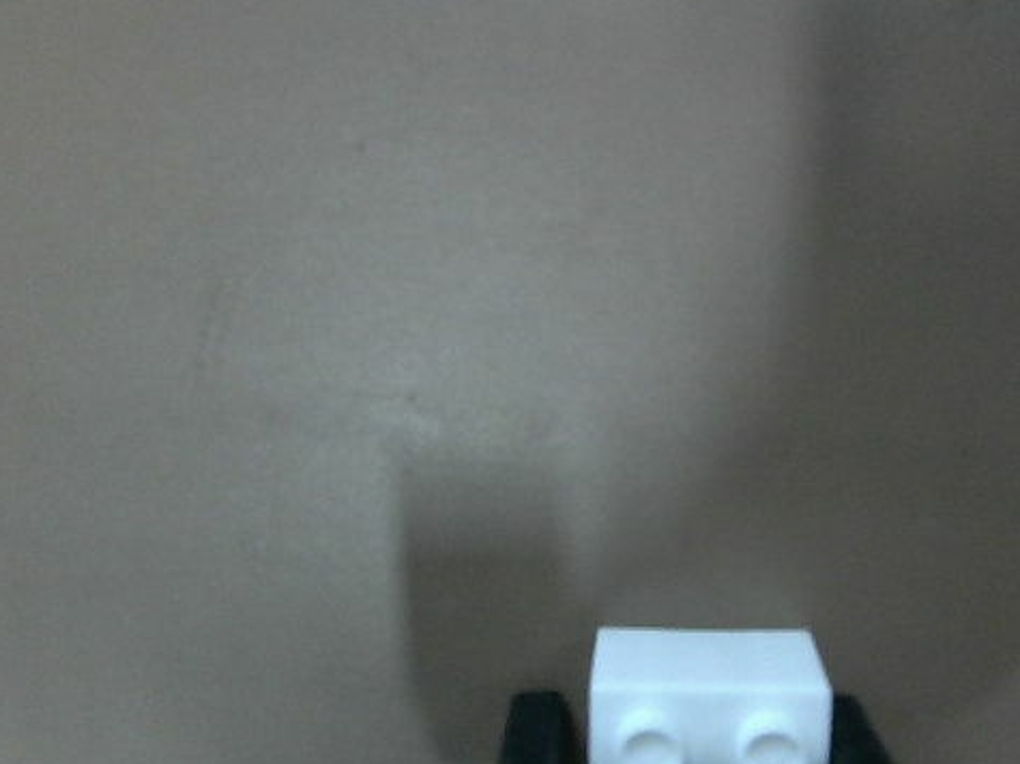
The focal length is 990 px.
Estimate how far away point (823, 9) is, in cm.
14.2
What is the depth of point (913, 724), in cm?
15.9
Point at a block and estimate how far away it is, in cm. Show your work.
Pixel: (707, 743)
Opposite edges: (589, 761), (827, 761)
Size in pixels = 827 - 589 = 238 px
True size ≈ 3.3 cm
Distance from the camera = focal length * true size / size in pixels = 990 * 3.3 / 238 = 13.7 cm
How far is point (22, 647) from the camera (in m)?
0.16
